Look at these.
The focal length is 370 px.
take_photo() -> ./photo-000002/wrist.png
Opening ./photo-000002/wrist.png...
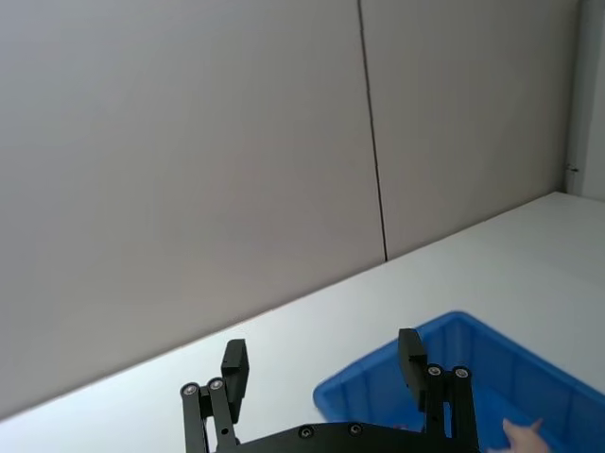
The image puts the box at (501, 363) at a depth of 34.1 cm.
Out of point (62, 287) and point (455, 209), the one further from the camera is point (455, 209).
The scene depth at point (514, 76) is 63.9 cm.
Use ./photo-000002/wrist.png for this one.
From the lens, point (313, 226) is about 56.3 cm away.
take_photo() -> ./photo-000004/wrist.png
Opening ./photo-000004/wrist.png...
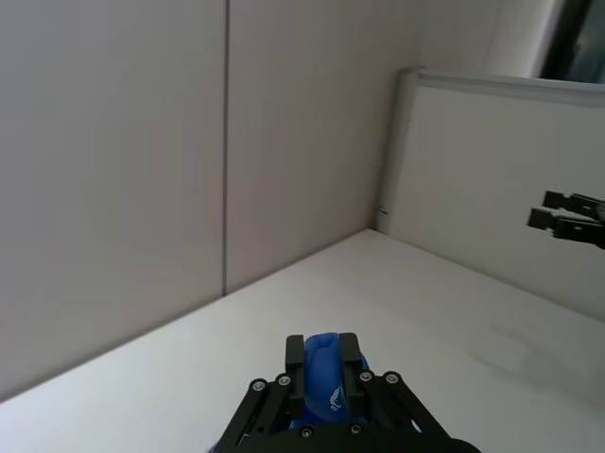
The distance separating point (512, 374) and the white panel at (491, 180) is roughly 35.6 cm.
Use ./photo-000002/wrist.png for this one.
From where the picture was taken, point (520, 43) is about 62.2 cm away.
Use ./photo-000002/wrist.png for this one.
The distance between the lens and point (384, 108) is 55.3 cm.
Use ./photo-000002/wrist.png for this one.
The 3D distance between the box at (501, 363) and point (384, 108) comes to 37.4 cm.
